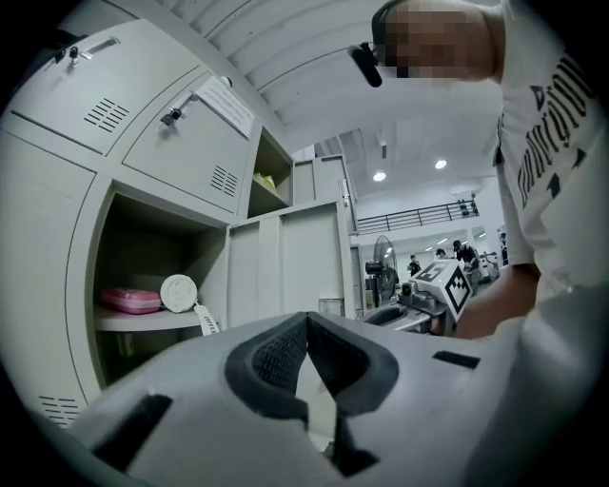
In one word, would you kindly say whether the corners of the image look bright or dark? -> Dark
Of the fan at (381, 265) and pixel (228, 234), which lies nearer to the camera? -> Pixel (228, 234), I think.
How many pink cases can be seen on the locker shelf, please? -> Just one
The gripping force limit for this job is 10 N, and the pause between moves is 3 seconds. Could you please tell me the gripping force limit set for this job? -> 10 N
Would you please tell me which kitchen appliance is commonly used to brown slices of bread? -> A toaster
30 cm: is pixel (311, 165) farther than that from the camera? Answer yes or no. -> Yes
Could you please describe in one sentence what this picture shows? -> A fisheye view from a gripper shows grey metal lockers, one of them open with a few items on its shelf, while a person in a white printed shirt stands at the right in a large indoor space.
